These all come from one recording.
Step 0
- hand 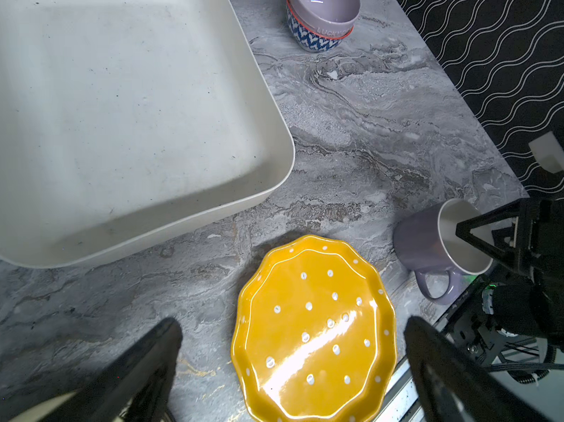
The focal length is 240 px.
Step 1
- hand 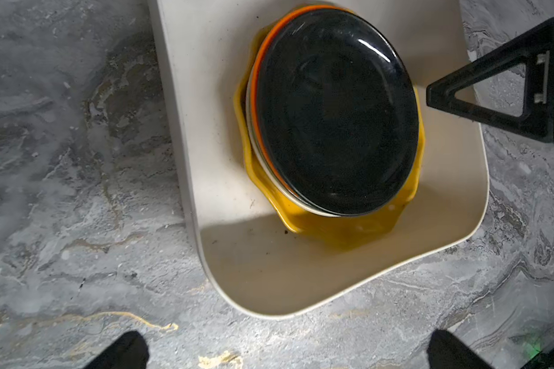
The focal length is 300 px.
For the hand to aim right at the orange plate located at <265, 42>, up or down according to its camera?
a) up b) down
a
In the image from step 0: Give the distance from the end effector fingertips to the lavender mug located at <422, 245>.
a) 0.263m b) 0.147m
a
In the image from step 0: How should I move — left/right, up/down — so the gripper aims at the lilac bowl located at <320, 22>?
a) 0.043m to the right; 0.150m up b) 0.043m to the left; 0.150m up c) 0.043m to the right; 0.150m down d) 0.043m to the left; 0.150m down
a
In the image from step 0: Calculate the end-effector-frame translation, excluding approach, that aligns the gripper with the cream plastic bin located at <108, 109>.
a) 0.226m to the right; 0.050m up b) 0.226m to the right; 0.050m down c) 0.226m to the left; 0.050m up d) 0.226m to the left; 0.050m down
c
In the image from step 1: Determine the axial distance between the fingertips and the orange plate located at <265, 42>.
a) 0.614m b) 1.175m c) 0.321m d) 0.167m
d
